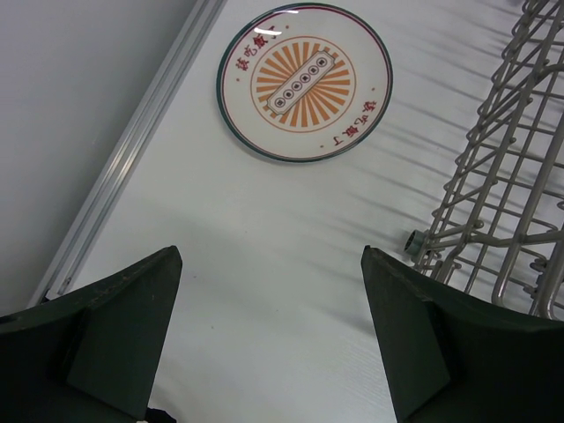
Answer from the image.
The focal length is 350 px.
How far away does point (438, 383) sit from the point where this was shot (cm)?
approximately 7.9 centimeters
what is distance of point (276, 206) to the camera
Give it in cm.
approximately 38.9 centimeters
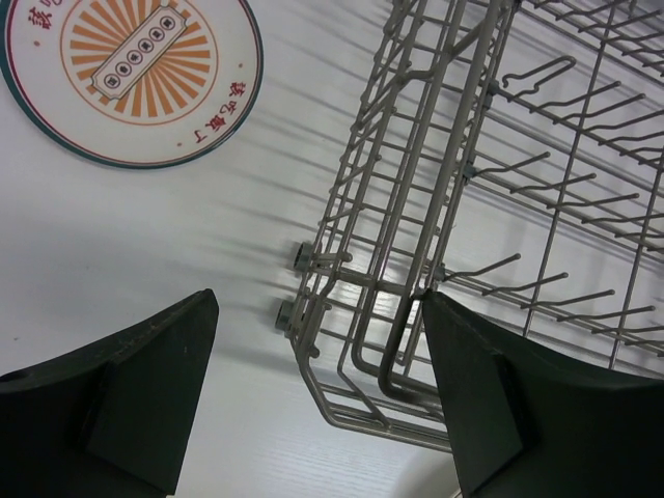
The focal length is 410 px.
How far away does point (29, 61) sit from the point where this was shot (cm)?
approximately 32.2 centimeters
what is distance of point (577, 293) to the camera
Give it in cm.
approximately 43.9 centimeters
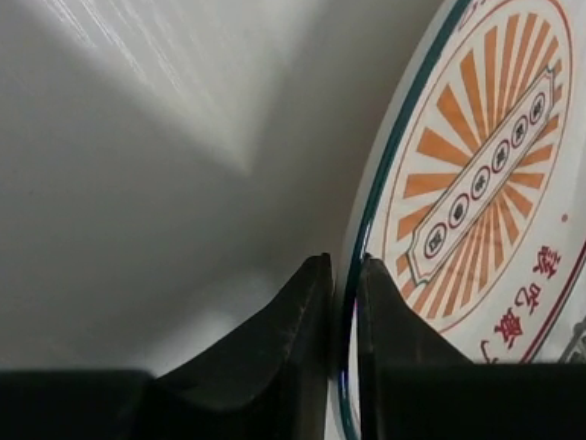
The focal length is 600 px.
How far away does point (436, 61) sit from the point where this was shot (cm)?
approximately 13.8 centimeters
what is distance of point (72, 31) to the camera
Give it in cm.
approximately 8.9 centimeters
